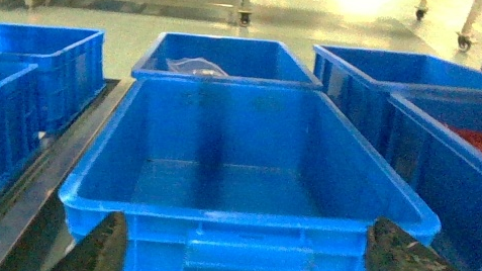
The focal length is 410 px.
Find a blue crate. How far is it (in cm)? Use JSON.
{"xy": [245, 180], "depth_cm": 71.7}
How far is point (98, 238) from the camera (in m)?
0.087
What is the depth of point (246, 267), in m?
0.323
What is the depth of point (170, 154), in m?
0.752
